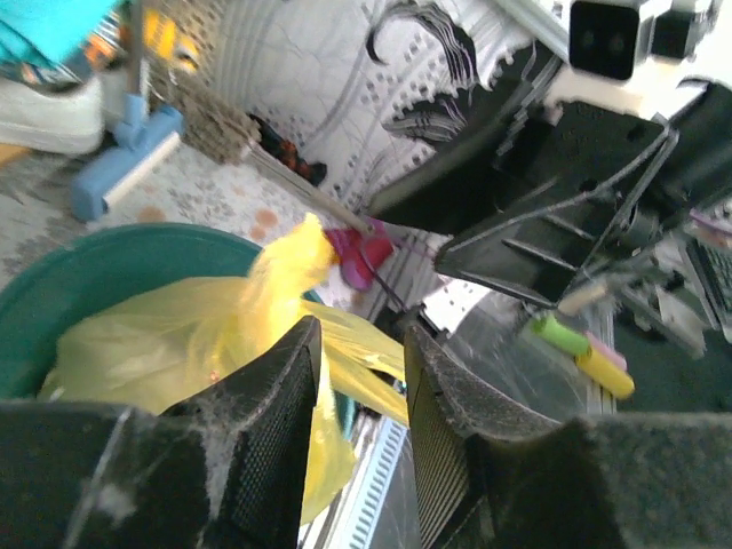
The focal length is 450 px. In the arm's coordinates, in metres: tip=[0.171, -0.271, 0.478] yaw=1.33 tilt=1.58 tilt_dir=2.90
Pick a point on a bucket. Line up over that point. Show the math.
Bucket: at (110, 265)
Where the gripper would land: (147, 531)
Gap right in the picture: about -0.106 m
Gap up in the picture: about 0.136 m
Picture right, in the arm's axes = (cos(yaw), sin(yaw)) = (cos(1.33), sin(1.33)) = (0.238, 0.971)
Picture up, in the arm's axes = (-sin(yaw), cos(yaw)) = (-0.971, 0.238)
Move = gap right * picture right + gap up * picture up = -0.106 * (0.238, 0.971) + 0.136 * (-0.971, 0.238) = (-0.157, -0.071) m
New position = tip + move = (0.171, -0.271) + (-0.157, -0.071) = (0.014, -0.342) m
Length of the move = sqrt((-0.157)^2 + (-0.071)^2) = 0.172 m
Already lined up (within 0.02 m)? 0.172 >= 0.02, so no
